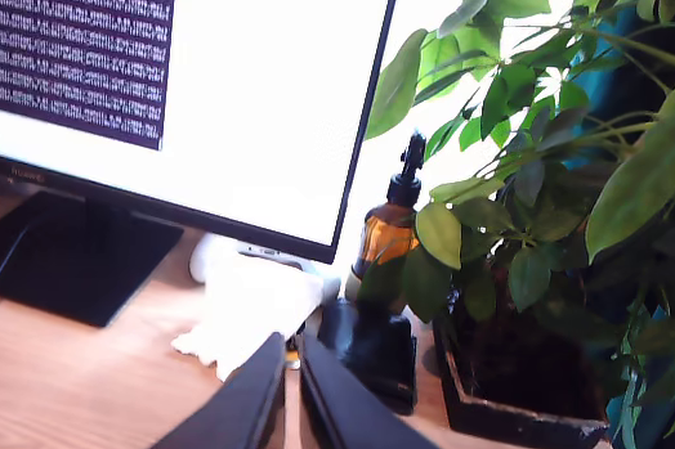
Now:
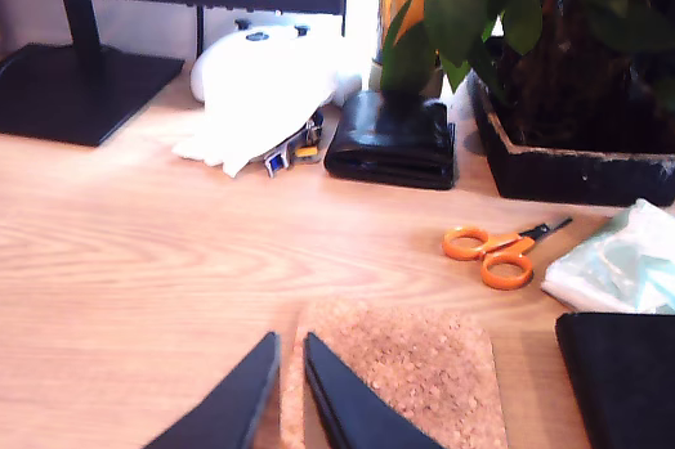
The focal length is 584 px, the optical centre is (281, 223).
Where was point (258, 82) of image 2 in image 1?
[254, 291]
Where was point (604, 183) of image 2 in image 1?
[535, 434]
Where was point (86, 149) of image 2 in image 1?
[92, 330]
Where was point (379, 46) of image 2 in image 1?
[359, 261]
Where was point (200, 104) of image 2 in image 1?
[198, 285]
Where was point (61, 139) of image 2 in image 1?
[69, 317]
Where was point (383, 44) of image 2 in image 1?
[363, 263]
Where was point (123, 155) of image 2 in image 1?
[125, 341]
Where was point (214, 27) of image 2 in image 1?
hidden
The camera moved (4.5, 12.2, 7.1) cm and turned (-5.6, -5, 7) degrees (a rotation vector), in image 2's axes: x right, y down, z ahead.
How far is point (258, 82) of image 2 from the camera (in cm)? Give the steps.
Match in image 1: (254, 291)
Lens distortion: small
Without the rotation = (254, 291) rotated by (5.6, 5, -7) degrees = (310, 233)
Disparity in y = 233 − 82 = 151 px
Pixels from centre = 233 − 223 = 10 px
Depth = (focal length × move down − pixels from centre × move ahead) ÷ disparity = (584 × 12.2 − 10 × 7.1) ÷ 151 = (7124.8 − 71) ÷ 151 = 7053.8 ÷ 151 = 46.7 cm
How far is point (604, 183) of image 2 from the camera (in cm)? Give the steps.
Match in image 1: (535, 434)
Lens distortion: small
Without the rotation = (535, 434) rotated by (5.6, 5, -7) degrees = (611, 344)
Disparity in y = 344 − 183 = 161 px
Pixels from centre = 344 − 223 = 121 px
Depth = (focal length × move down − pixels from centre × move ahead) ÷ disparity = (584 × 12.2 − 121 × 7.1) ÷ 161 = (7124.8 − 859.1) ÷ 161 = 6265.7 ÷ 161 = 38.9 cm
